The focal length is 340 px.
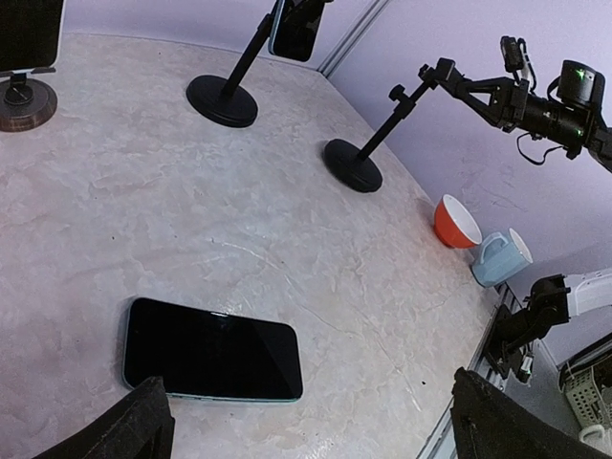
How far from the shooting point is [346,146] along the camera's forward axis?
0.586 meters

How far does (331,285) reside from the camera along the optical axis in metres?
0.370

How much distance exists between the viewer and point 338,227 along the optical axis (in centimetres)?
44.6

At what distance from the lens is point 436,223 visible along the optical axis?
60.5 cm

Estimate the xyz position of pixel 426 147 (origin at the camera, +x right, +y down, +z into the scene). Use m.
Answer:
(0.292, -0.201, 0.773)

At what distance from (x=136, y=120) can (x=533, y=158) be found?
74.6 cm

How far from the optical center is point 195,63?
0.500 meters

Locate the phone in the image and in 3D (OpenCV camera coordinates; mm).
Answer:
(211,349), at (-72, 91, 240)

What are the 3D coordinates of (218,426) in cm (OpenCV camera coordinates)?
(-6.4, 14.2, 21.1)

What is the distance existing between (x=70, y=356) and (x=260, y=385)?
0.145 meters

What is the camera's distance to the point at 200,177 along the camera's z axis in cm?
35.3

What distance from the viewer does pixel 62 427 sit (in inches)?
5.79

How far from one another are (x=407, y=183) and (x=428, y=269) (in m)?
0.233

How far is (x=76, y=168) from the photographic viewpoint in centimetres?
26.3

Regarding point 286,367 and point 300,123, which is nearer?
point 286,367

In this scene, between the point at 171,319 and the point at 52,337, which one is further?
the point at 171,319

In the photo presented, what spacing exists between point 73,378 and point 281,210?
28.6cm

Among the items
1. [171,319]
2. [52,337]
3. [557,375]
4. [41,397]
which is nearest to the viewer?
[41,397]
